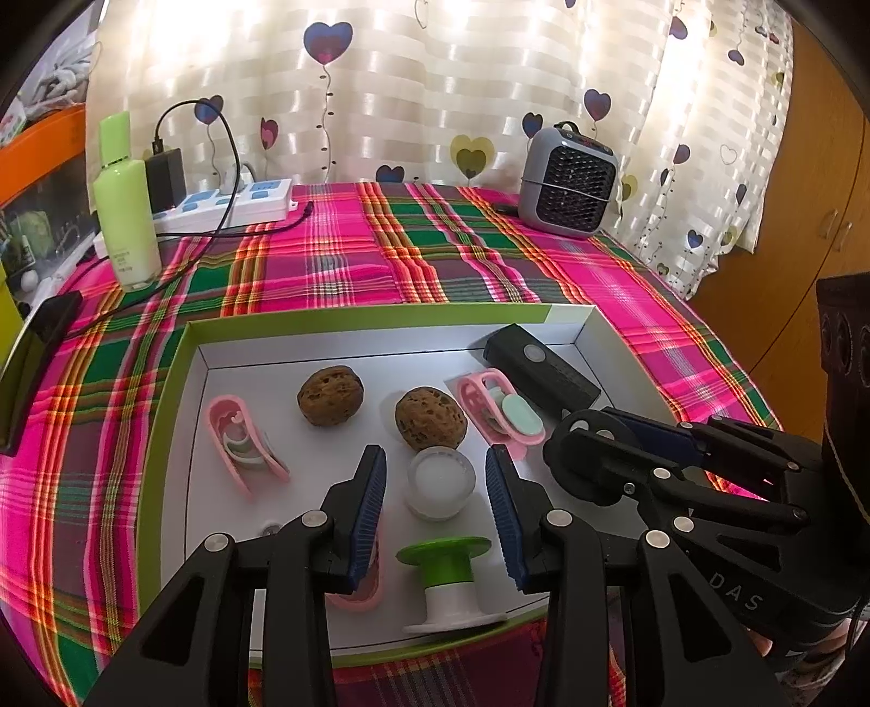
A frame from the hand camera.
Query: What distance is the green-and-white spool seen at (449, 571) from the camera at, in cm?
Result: 9.3 cm.
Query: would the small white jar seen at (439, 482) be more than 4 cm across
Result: No.
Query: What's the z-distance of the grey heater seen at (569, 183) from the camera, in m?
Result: 0.318 m.
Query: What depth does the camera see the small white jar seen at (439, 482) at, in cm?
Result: 12.3 cm.
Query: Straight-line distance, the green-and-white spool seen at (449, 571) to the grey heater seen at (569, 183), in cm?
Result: 38.7 cm.
